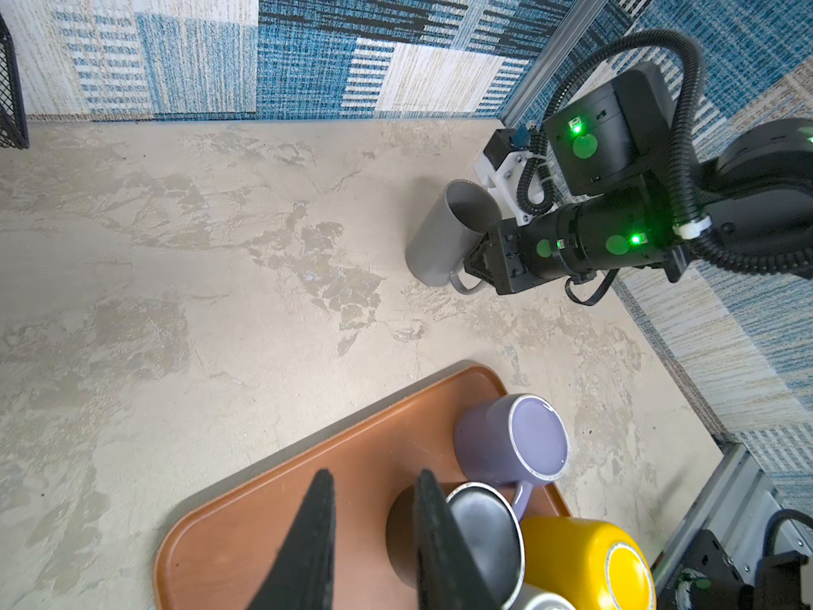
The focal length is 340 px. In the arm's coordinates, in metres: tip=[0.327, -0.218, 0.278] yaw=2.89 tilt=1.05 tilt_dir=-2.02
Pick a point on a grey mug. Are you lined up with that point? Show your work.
Grey mug: at (437, 237)
Spot straight below the gripper: (282, 512)
Gap right in the picture ~ 0.131 m
Gap up in the picture ~ 0.264 m
Picture right, in the arm's axes = (cos(yaw), sin(yaw)) = (cos(2.89), sin(2.89)) = (-0.969, 0.249)
Picture up, in the arm's axes = (-sin(yaw), cos(yaw)) = (-0.249, -0.969)
Move = gap right * picture right + gap up * picture up = 0.131 * (-0.969, 0.249) + 0.264 * (-0.249, -0.969) = (-0.193, -0.223) m
Goal = tip + move = (0.327, -0.218) + (-0.193, -0.223) = (0.134, -0.441) m
Length of the move = sqrt((-0.193)**2 + (-0.223)**2) = 0.295 m
Lined up (within 0.02 m)? 0.295 >= 0.02, so no
